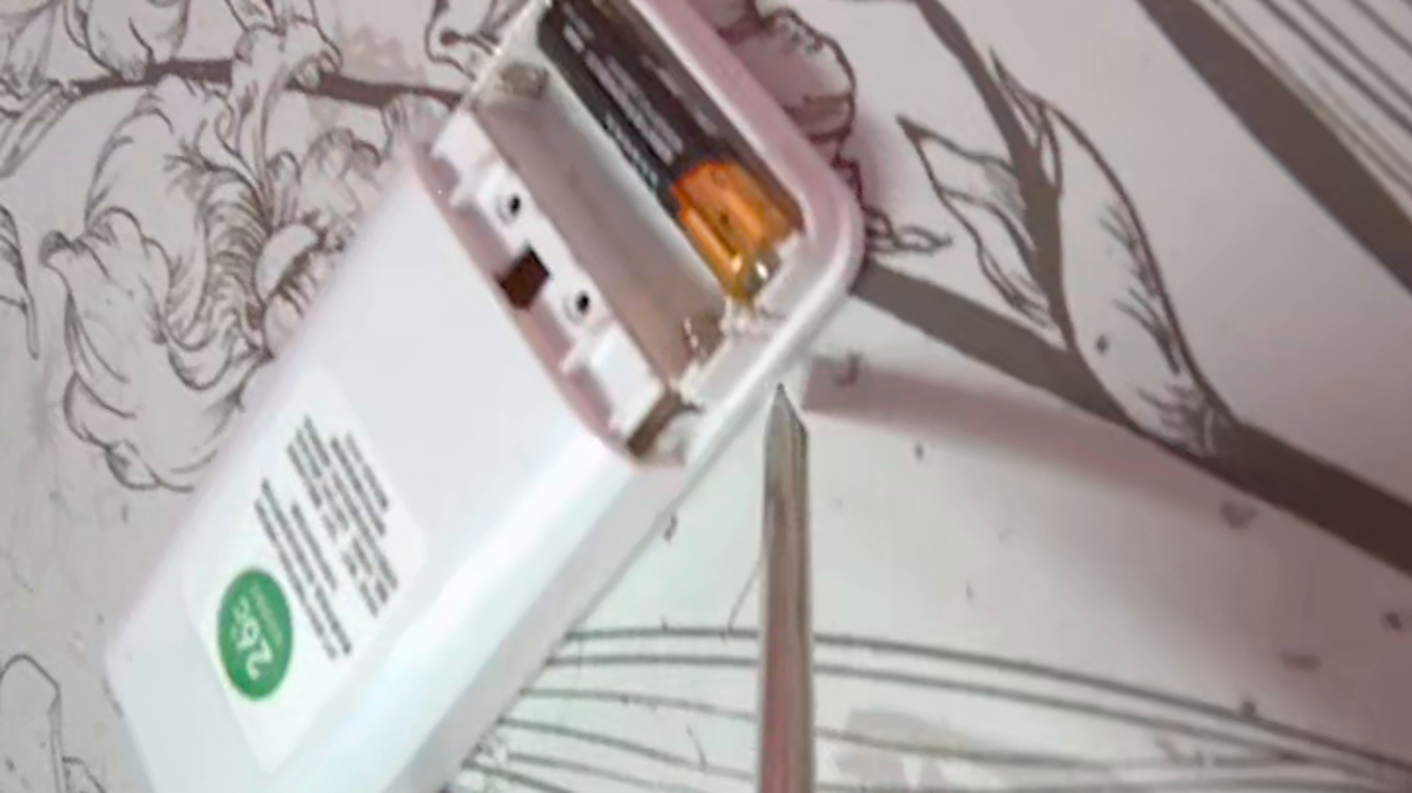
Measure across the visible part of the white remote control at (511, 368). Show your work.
Actual size ~ 12.6 cm
Opposite edges: (151, 790), (758, 80)
Apparent size = sqrt((758 - 151)**2 + (790 - 80)**2) = 934 px
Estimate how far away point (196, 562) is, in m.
0.182
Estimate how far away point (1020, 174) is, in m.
0.140
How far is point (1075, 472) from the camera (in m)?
0.134
